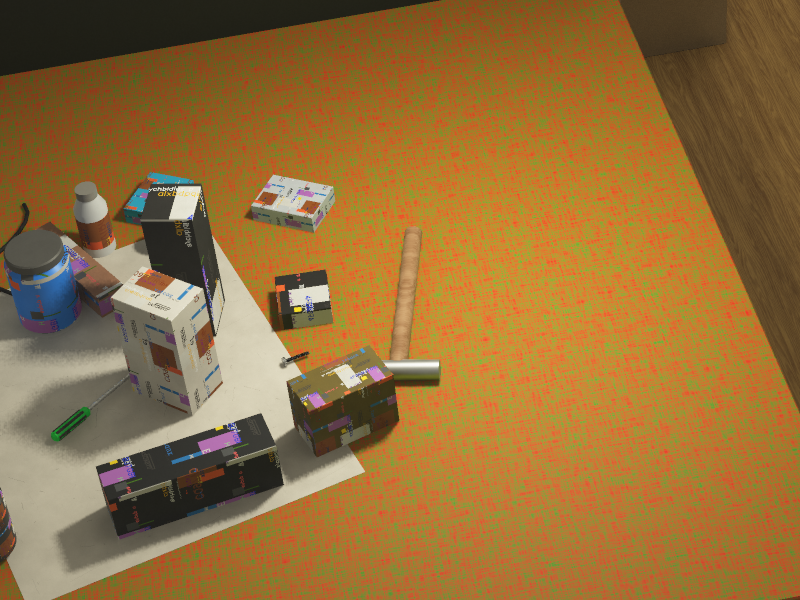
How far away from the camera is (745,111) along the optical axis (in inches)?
180.72

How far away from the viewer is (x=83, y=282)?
9.400 ft

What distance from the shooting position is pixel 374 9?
131.68 inches

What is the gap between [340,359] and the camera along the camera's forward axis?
2.635 m

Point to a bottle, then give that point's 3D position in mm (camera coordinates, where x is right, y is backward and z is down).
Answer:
(93, 221), at (-427, -2913, -109)

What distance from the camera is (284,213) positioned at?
2.951m

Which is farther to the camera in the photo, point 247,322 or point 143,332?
point 247,322

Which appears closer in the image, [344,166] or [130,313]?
[130,313]

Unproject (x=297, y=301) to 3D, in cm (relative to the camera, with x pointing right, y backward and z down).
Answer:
(-13.7, -280.6, 0.2)

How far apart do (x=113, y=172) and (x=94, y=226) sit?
20.1 cm

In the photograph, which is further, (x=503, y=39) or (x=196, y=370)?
(x=503, y=39)

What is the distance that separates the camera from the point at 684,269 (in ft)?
9.266

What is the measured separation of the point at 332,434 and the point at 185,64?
0.898 meters

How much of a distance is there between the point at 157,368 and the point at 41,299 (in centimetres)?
22.6

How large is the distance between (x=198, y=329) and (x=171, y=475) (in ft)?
0.703

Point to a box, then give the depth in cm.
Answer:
[167,340], 262.3 cm

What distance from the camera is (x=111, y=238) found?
2952 millimetres

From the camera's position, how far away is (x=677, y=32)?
473.6 cm

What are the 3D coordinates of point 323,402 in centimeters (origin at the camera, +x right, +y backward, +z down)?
(-9.4, -258.1, 12.6)
